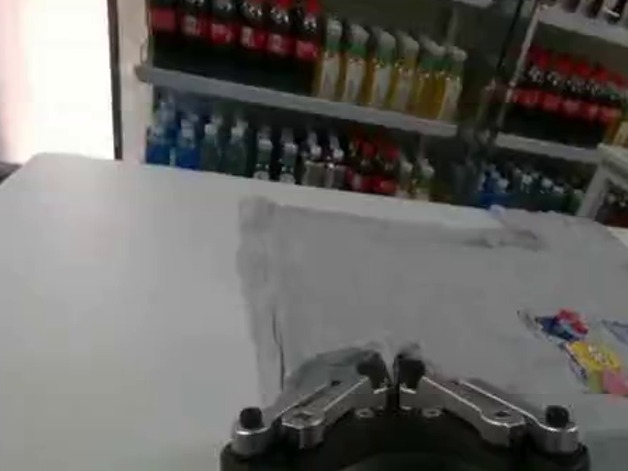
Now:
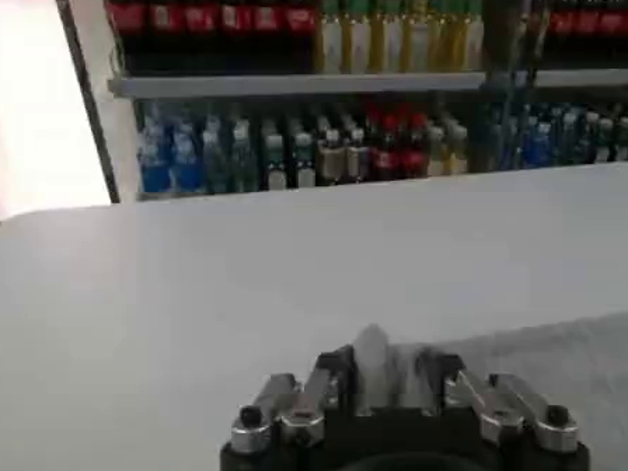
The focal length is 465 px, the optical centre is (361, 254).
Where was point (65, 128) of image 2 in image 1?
[90, 94]
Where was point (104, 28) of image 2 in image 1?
[141, 22]
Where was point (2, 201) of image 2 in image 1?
[17, 145]
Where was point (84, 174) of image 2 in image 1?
[97, 138]
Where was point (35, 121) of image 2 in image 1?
[65, 82]
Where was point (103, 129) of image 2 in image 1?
[121, 103]
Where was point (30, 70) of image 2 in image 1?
[71, 38]
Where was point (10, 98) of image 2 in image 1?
[48, 58]
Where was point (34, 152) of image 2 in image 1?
[57, 108]
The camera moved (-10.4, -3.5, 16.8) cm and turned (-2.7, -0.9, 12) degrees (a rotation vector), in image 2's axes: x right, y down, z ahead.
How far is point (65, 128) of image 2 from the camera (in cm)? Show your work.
Same point in image 1: (90, 94)
Lens distortion: small
Corrected for the turn = (90, 94) rotated by (2.7, 0.9, -12) degrees = (66, 131)
Parallax in y = 131 - 128 = 3 px, too small to triangulate
Depth by eye ~ 156.6 cm
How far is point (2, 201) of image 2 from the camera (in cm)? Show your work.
Same point in image 1: (17, 145)
Lens distortion: small
Corrected for the turn = (17, 145) rotated by (2.7, 0.9, -12) degrees = (8, 197)
Parallax in x = 8 - 2 = 6 px, too small to triangulate
Depth by eye ~ 162.6 cm
